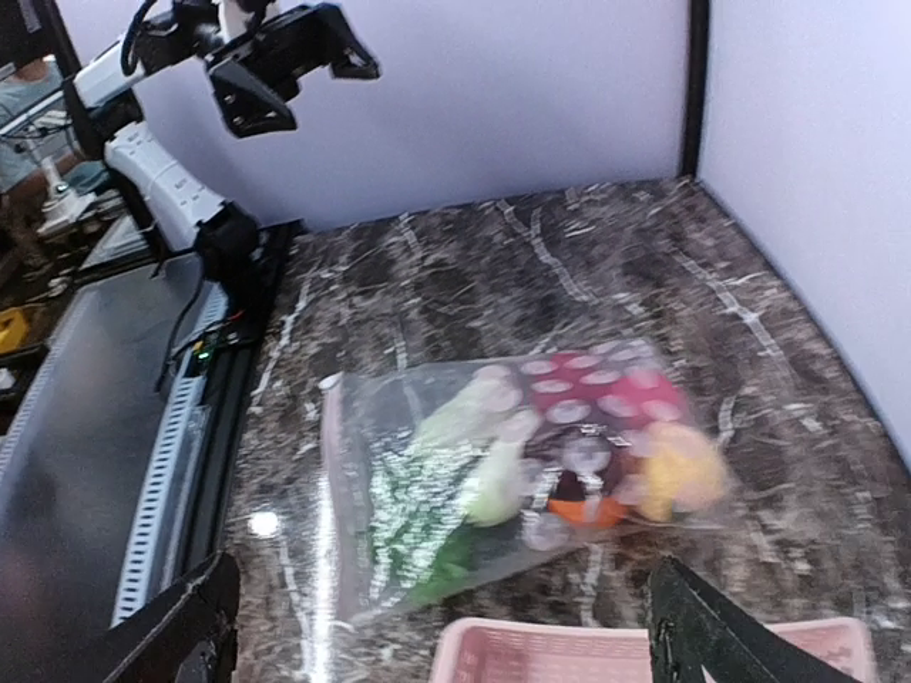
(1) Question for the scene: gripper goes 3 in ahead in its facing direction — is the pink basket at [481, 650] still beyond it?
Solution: yes
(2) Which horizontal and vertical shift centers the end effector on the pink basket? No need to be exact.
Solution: The move is 1 in to the right and 10 in down.
